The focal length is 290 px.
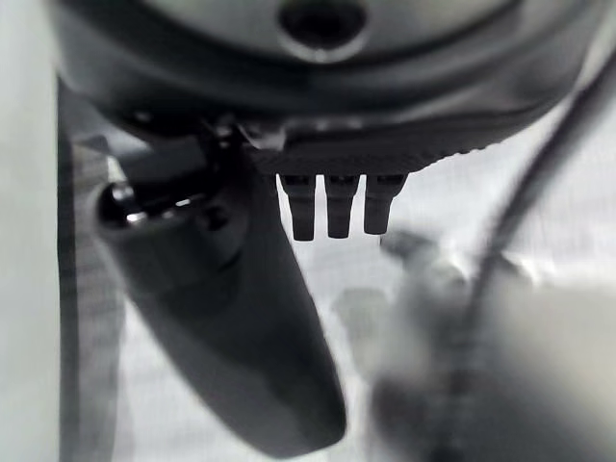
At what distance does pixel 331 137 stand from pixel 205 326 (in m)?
0.046

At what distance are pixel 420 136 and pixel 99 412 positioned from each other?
81.8cm

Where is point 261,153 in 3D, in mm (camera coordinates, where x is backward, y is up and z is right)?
(-67, 20, -10)

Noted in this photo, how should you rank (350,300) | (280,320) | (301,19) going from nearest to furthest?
(301,19) < (280,320) < (350,300)

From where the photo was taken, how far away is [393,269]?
21.79 inches

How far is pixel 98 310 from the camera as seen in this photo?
25.84 inches

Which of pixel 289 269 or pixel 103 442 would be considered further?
pixel 103 442

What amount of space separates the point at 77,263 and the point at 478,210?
88.0cm

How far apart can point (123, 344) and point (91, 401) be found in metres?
0.137

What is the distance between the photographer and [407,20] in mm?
43

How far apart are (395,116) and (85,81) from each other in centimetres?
5.3

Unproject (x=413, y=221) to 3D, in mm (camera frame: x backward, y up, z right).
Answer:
(-562, 37, 206)

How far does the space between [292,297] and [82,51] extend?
0.057 meters

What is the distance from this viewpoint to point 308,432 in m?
0.076

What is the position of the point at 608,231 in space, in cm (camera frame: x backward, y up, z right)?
(-50.0, 1.7, 52.5)

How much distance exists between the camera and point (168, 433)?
0.583 m

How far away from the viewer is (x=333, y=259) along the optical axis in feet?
1.907

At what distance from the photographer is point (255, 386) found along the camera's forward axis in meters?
0.065

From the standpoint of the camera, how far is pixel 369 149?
68mm

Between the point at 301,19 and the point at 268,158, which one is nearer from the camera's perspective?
the point at 301,19

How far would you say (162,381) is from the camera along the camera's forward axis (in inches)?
23.80

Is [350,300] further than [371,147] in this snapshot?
Yes

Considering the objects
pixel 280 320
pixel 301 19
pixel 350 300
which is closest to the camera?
pixel 301 19
